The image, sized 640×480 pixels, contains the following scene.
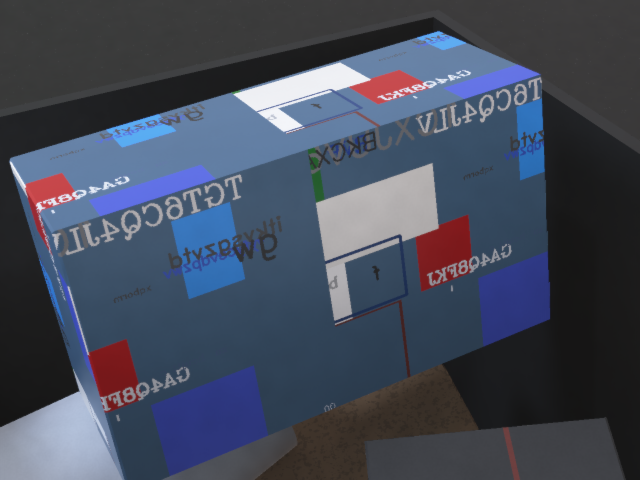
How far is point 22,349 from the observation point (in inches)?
19.22

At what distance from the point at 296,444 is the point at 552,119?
167mm

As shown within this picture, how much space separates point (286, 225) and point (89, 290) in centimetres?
6.3

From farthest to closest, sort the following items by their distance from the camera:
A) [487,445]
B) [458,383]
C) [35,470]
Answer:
1. [458,383]
2. [35,470]
3. [487,445]

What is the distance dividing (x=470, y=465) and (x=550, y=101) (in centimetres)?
16.3

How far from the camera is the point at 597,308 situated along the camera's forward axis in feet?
1.445

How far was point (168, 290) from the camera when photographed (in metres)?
0.319

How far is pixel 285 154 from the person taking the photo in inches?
12.62

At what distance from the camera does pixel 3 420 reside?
50.4cm

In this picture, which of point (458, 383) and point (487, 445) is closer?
point (487, 445)

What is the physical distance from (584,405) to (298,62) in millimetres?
199

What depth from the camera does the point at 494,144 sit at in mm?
352

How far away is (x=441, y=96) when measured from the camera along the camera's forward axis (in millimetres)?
344

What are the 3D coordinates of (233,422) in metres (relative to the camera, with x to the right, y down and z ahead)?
(-0.028, 0.060, 0.349)

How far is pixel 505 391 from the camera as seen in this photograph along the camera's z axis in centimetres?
53.4

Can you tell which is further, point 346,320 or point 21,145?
point 21,145

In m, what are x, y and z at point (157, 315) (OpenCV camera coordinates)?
(-0.049, 0.023, 0.321)

